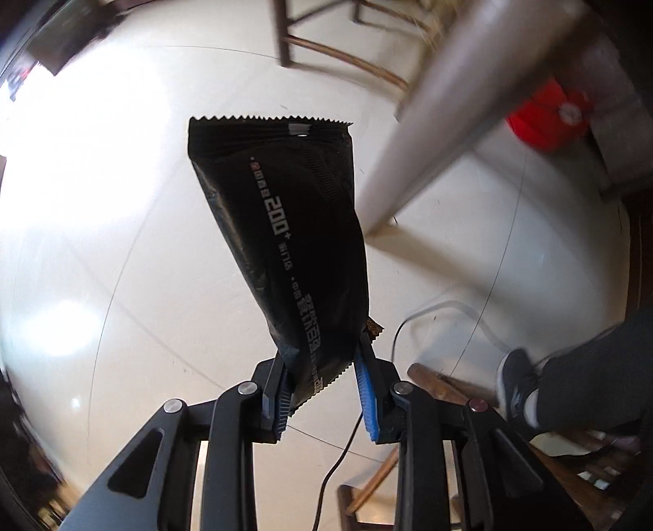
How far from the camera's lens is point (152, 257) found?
0.434 metres

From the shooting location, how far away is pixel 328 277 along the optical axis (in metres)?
0.084

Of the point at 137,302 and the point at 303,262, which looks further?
the point at 137,302

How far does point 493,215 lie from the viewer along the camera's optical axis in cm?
43.4

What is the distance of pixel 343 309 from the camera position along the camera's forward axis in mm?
91

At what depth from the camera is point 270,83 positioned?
0.455 meters

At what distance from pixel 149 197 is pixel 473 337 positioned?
0.741 meters

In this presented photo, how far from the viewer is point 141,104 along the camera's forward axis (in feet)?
1.490

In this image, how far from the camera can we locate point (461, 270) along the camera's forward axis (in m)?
0.428

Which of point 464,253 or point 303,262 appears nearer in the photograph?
point 303,262

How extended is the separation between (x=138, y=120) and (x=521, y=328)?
1106 millimetres

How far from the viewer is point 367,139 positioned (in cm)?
44.8

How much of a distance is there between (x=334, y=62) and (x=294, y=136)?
629 millimetres

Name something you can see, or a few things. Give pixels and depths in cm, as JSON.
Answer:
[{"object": "floor", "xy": [123, 245], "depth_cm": 43.3}]

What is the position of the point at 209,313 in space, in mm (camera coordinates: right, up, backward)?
(-217, -74, -431)

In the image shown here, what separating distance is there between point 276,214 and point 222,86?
641mm

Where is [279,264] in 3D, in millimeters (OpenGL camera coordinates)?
(-13, 3, -71)
